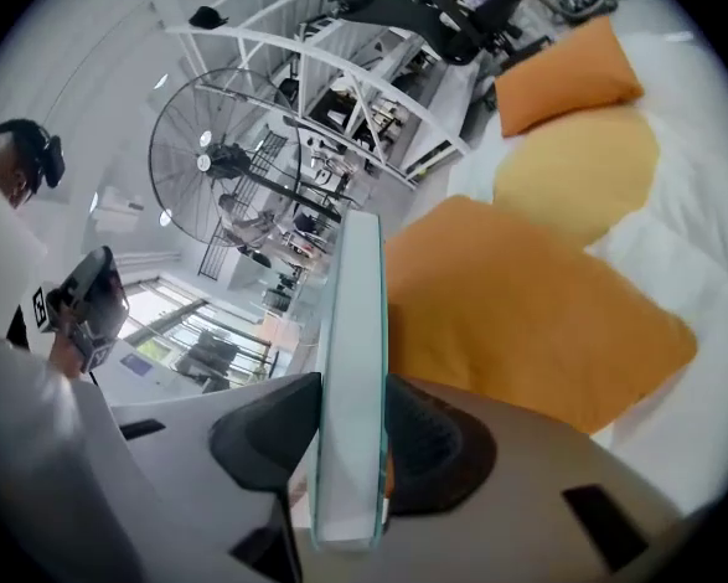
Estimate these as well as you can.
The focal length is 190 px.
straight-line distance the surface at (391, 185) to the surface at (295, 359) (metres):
1.59
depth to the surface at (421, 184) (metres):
1.35
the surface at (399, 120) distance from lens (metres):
1.55
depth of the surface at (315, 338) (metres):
1.39
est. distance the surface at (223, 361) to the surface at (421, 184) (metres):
3.60
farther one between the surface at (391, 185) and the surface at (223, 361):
surface at (223, 361)
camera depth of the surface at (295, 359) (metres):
1.39
